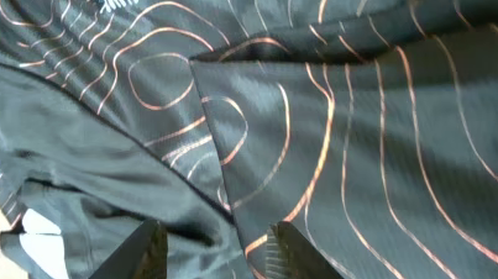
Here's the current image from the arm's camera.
end effector to the cloth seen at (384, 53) axial: 0.05m
gripper line to the cloth, vertical (wrist cam): up: 0.03m
the cloth side-to-side offset from the gripper axis: right: 0.06m
